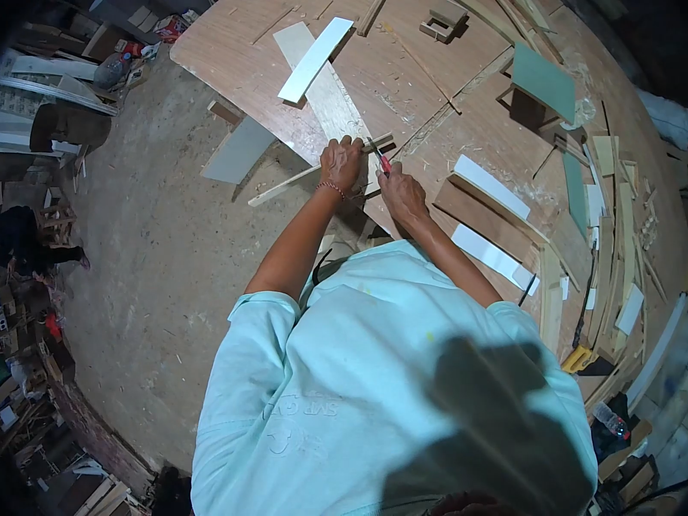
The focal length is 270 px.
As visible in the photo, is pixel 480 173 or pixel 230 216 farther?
pixel 230 216

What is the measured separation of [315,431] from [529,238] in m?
0.581

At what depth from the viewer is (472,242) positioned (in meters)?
0.512

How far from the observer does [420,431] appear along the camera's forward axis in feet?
0.520

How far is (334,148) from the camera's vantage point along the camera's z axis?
434 millimetres

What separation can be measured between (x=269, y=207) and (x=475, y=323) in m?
1.235

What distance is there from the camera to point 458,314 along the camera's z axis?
246mm

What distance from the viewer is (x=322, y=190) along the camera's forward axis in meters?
0.411

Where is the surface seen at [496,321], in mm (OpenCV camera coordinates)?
(167, 69, 250)

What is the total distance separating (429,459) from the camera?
138 millimetres

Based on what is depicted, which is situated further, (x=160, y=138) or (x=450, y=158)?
(x=160, y=138)

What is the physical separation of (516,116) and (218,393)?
73.7cm

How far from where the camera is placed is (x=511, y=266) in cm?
51.0

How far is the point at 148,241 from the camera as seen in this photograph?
4.824ft

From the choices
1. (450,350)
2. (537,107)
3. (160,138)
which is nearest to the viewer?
(450,350)

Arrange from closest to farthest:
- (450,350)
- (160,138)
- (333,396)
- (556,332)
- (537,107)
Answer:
(333,396)
(450,350)
(537,107)
(556,332)
(160,138)

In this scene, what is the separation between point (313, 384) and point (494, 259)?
481 mm

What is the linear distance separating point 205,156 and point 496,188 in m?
1.463

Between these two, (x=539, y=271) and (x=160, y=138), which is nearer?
(x=539, y=271)

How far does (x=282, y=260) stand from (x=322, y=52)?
476 millimetres

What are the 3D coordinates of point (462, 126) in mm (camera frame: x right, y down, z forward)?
(253, -287, 482)

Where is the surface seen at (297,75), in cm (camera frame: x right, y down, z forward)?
(-10.4, -39.7, 46.8)

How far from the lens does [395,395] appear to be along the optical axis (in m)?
0.185
